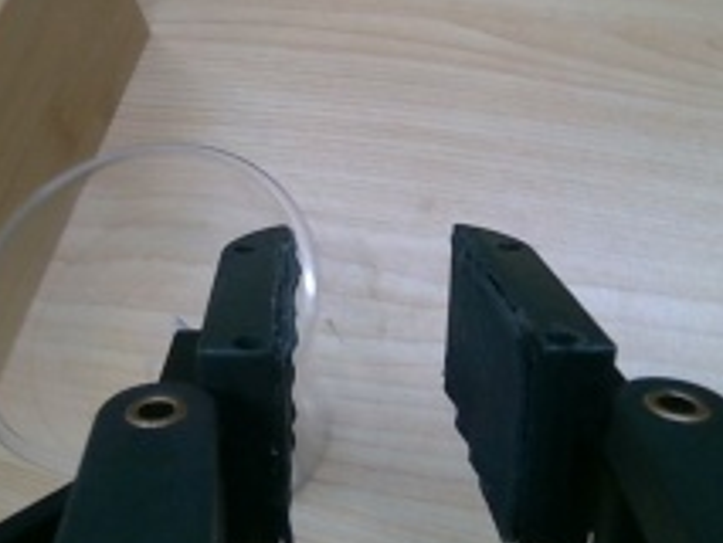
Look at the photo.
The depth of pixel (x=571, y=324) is 3.1 inches.
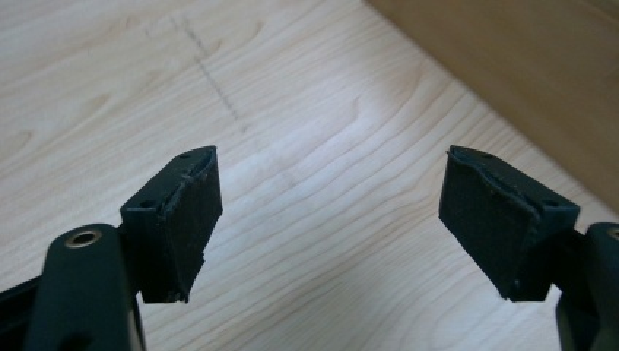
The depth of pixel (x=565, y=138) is 6.4 inches.
